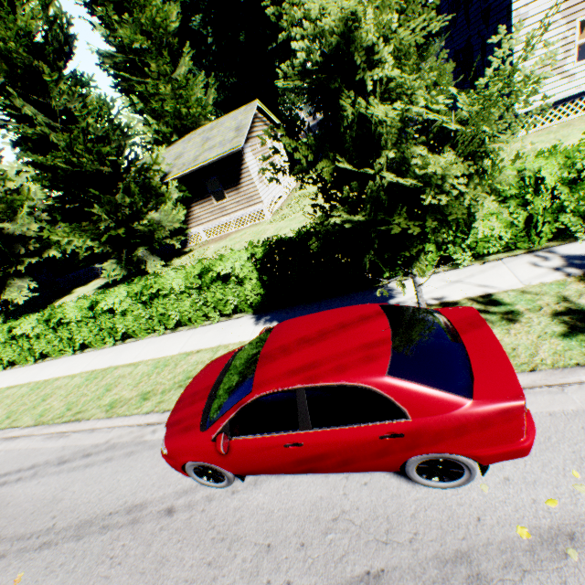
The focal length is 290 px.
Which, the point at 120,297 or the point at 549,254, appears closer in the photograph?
the point at 549,254

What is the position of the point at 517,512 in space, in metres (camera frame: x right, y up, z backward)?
(2.22, -2.17, -2.88)

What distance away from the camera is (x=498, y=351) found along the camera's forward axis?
3.13 meters

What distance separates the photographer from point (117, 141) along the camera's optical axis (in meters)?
15.7

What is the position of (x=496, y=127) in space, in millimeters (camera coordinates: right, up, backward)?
(2086, 1684, -2986)

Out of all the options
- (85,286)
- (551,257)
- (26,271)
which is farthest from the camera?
(85,286)

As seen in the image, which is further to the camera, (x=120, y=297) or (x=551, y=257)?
(x=120, y=297)

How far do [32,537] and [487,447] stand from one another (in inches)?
271

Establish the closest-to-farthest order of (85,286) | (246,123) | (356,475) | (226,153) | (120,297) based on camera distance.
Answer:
(356,475) → (120,297) → (226,153) → (246,123) → (85,286)

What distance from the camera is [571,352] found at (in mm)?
3932

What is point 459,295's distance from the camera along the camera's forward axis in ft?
18.8

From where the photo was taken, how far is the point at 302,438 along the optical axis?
10.8 ft

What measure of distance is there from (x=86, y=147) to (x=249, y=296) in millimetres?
13079

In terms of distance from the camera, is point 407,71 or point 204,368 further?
point 204,368

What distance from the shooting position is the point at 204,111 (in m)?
21.3

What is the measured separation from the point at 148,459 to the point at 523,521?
5.47 m

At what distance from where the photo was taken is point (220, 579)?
10.9 ft

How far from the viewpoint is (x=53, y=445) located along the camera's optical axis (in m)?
6.71

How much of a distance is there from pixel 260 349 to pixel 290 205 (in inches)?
686

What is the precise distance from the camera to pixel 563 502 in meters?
2.82

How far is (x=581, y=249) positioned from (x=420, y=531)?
231 inches

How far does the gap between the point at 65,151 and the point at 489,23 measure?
67.5ft

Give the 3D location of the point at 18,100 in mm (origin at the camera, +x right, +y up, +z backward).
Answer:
(-11582, 8140, -12375)
